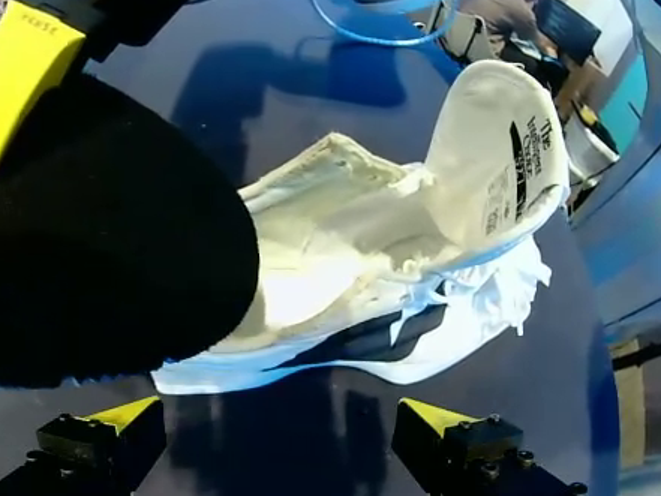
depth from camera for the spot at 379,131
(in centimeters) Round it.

31 cm

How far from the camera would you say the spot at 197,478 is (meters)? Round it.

0.14 m

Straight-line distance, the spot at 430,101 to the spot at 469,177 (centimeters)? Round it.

30 cm

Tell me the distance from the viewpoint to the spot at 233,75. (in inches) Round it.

13 in

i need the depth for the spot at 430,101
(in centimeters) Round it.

36 cm

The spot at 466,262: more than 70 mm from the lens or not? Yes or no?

yes

